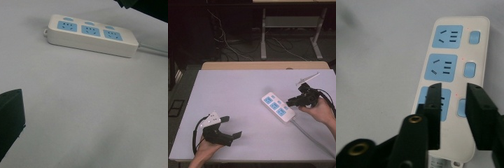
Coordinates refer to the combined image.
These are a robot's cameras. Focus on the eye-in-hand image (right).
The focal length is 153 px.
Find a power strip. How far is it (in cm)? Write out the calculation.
Pixel: (455, 63)
Opposite edges: (440, 157), (457, 17)
Apparent size = √((457 − 440)² + (157 − 17)²) = 141 px
Actual size ≈ 16.2 cm
Distance from the camera = focal length × actual size ÷ apparent size = 153 × 16.2 ÷ 141 = 17.6 cm
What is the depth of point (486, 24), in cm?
17.8
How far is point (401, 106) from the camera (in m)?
0.20
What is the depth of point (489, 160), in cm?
15.3
